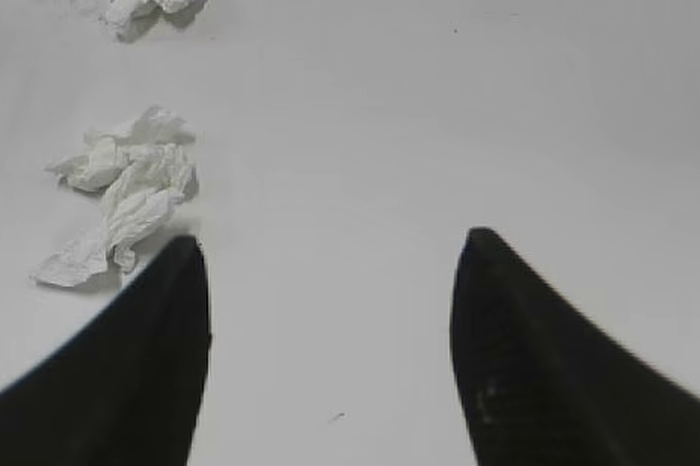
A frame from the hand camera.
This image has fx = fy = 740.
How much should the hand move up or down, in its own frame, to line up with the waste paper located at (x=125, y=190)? Shift 10.1 centimeters down.
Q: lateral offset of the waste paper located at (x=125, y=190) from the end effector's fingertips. About 10.0 centimeters to the left.
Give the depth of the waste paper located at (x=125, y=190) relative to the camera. Roughly 36.7 centimeters from the viewpoint.
